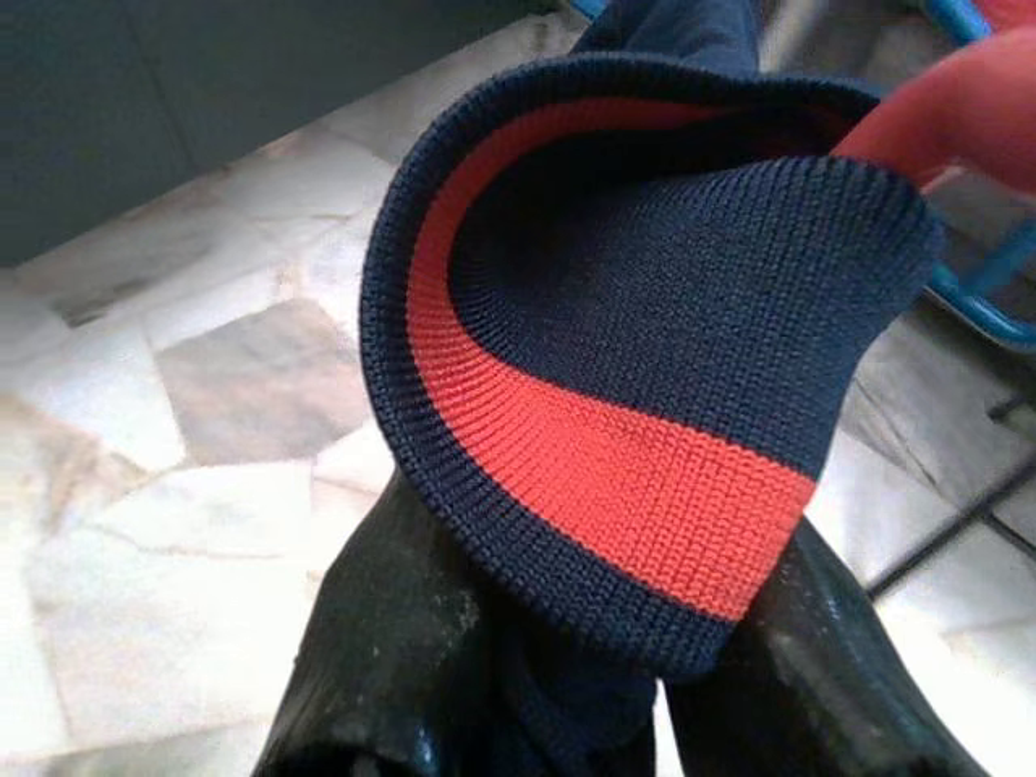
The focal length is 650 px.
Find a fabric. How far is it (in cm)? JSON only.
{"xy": [632, 282], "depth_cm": 6.5}
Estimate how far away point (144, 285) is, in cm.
88.3
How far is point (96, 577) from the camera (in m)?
0.696
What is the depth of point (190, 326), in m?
0.862
